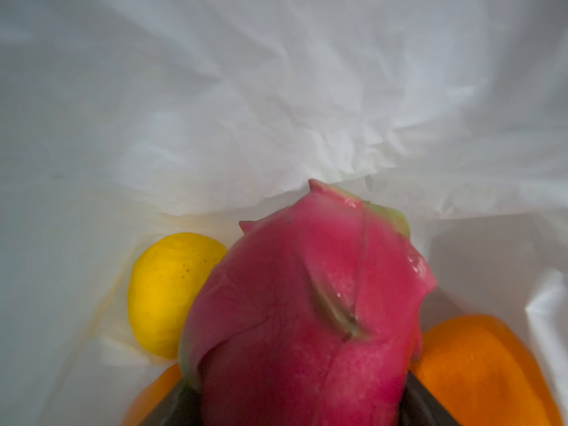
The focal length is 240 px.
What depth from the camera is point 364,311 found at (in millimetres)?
61

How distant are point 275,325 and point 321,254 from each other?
0.072ft

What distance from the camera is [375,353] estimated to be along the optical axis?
2.35 inches

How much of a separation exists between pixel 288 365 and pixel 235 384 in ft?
0.056

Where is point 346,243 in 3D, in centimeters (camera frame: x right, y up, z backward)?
(1.9, -0.9, -7.0)

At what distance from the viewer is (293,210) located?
3.13 inches

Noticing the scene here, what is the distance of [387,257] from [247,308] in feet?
0.147

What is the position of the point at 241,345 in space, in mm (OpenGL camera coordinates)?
(-12, -35, -65)

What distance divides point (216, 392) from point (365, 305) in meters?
0.048

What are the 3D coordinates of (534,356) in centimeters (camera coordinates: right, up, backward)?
(13.2, -7.0, -11.3)

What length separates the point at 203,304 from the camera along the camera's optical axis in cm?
7.4

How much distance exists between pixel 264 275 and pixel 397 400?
0.178 ft

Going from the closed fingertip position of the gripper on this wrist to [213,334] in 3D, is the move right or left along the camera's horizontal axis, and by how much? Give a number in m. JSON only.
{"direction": "left", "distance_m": 0.024}

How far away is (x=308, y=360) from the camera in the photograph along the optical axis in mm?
57

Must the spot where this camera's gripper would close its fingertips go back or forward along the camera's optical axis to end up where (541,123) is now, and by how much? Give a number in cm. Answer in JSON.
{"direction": "forward", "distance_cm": 6.3}

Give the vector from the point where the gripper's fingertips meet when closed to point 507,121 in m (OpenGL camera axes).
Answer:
(0.149, 0.116, -0.072)

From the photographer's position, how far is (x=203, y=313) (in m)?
0.072

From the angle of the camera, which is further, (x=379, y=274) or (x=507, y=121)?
(x=507, y=121)

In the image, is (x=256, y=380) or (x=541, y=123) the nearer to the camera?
(x=256, y=380)

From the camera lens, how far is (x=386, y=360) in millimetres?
61

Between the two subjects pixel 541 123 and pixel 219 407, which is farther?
pixel 541 123

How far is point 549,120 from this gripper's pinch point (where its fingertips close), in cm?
21.3

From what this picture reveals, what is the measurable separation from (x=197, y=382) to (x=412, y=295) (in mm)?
71

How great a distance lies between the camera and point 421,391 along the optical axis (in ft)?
0.223

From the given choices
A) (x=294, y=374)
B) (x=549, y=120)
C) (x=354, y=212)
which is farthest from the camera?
(x=549, y=120)

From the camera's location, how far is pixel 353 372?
2.26 inches

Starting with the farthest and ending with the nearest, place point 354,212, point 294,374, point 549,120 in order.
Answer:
point 549,120
point 354,212
point 294,374
